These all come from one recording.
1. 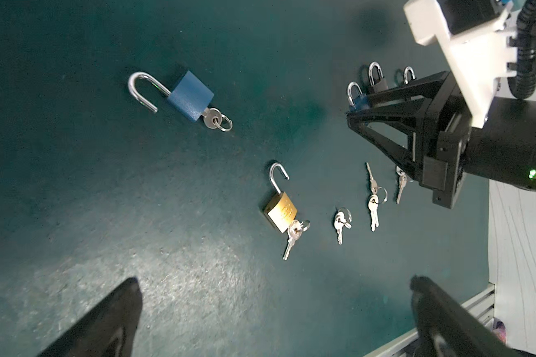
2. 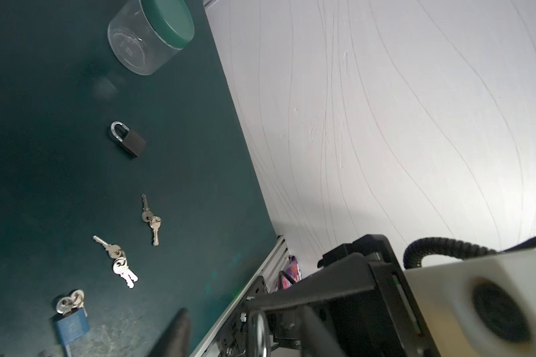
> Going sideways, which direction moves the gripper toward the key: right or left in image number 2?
left
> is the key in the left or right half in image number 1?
right
